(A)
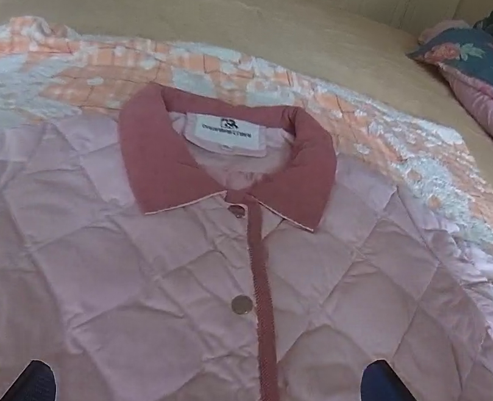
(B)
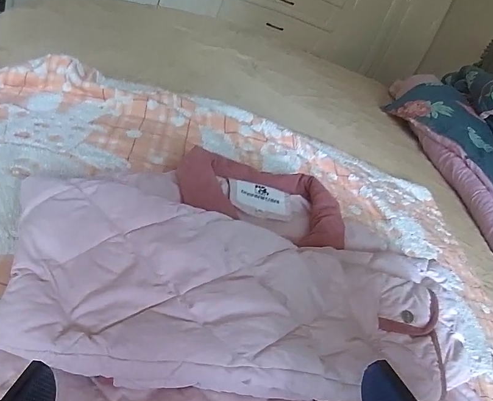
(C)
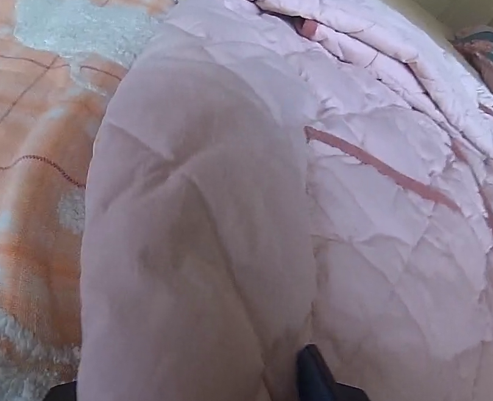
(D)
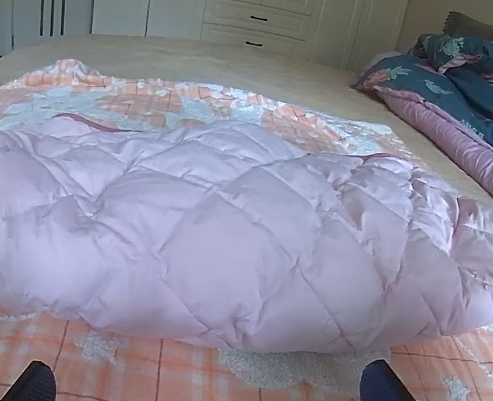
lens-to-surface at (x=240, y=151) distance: 34 centimeters.
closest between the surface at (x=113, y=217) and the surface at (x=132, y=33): The surface at (x=113, y=217).
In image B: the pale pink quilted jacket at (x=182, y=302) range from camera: 27 centimeters.
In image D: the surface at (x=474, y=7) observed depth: 192 centimeters.
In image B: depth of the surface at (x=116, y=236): 29 centimeters.
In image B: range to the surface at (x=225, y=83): 87 centimeters.
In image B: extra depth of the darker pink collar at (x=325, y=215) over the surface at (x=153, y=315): 24 centimeters.
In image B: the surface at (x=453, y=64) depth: 232 centimeters.
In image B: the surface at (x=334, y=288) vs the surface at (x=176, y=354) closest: The surface at (x=176, y=354).
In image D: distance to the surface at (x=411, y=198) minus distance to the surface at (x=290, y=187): 8 centimeters.
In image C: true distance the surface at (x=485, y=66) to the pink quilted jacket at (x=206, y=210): 142 centimeters.
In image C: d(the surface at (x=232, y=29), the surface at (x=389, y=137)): 12 centimeters.
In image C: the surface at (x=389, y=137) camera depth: 24 centimeters.
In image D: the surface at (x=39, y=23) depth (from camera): 266 centimeters.
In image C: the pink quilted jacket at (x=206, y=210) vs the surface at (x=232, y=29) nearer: The pink quilted jacket at (x=206, y=210).
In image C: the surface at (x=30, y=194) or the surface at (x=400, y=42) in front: The surface at (x=30, y=194).
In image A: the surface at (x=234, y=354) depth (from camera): 23 centimeters.
